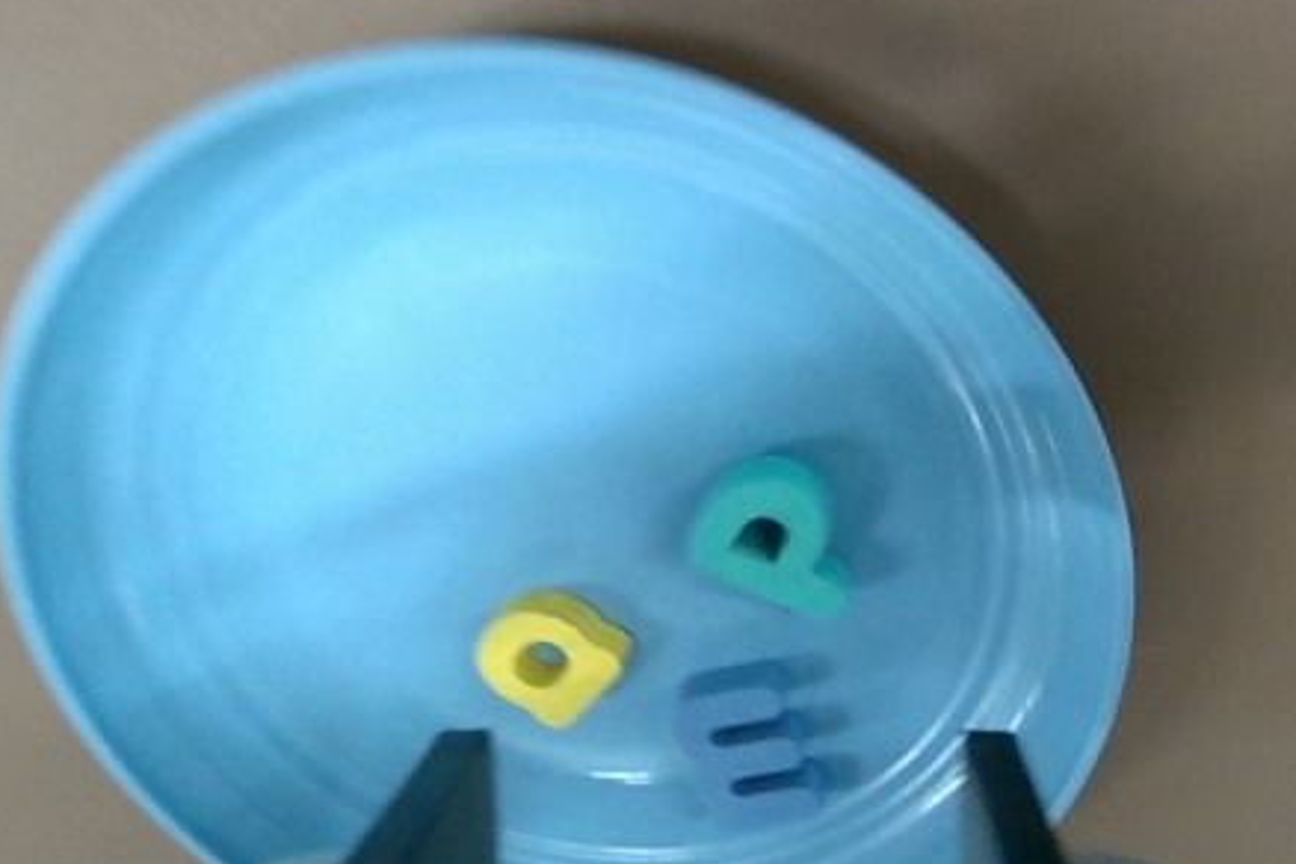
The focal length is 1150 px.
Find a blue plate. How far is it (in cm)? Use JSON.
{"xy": [412, 341], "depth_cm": 20.1}
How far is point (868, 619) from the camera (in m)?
0.216
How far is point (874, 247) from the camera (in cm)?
17.9
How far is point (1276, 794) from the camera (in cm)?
23.4
